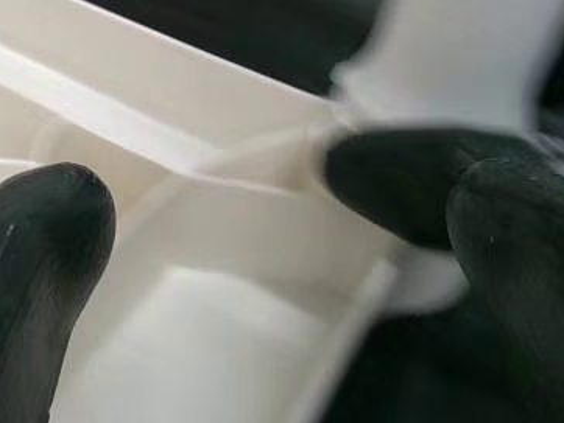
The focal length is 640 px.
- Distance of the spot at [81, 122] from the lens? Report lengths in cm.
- ~19.0 centimeters
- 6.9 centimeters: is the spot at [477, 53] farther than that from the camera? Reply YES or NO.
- YES
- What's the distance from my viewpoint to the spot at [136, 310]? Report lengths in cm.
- ~17.0 centimeters
